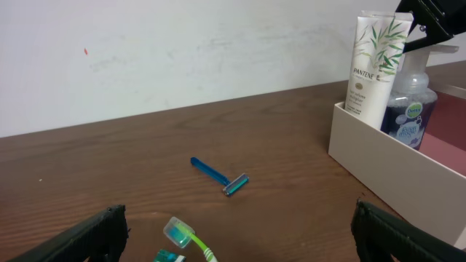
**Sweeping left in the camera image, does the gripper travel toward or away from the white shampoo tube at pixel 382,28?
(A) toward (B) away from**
B

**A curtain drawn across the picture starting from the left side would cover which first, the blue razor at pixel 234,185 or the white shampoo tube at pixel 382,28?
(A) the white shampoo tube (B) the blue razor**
B

